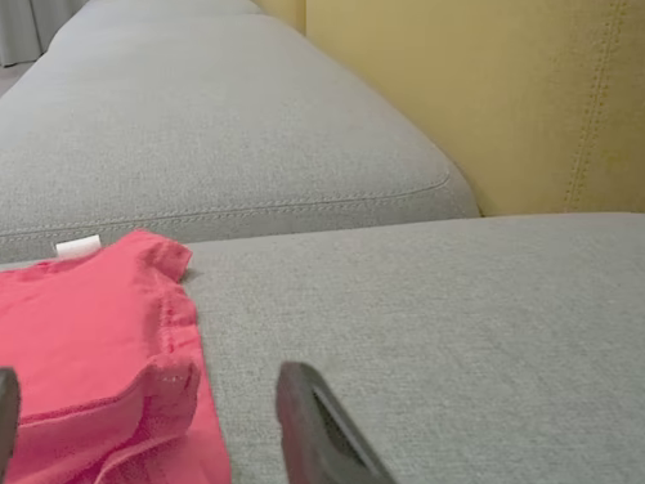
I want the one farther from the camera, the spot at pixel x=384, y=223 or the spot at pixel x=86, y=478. the spot at pixel x=384, y=223
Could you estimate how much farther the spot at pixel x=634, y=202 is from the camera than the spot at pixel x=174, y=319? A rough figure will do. 28 centimeters
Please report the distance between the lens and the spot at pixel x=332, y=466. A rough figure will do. 8 centimeters
